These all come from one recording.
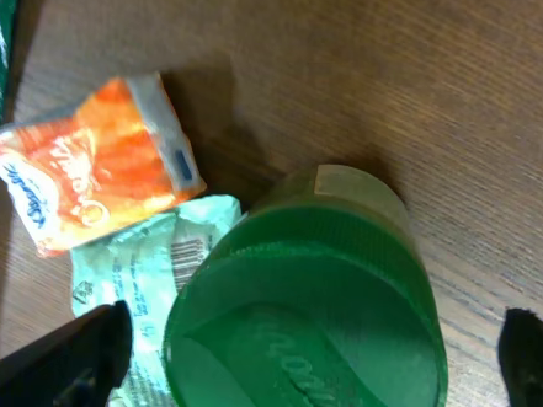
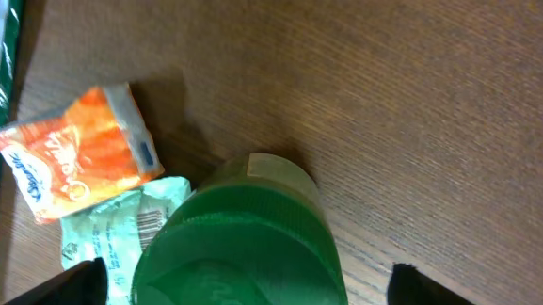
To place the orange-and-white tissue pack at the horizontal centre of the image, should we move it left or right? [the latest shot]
right

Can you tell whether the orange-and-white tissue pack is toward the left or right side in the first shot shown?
left

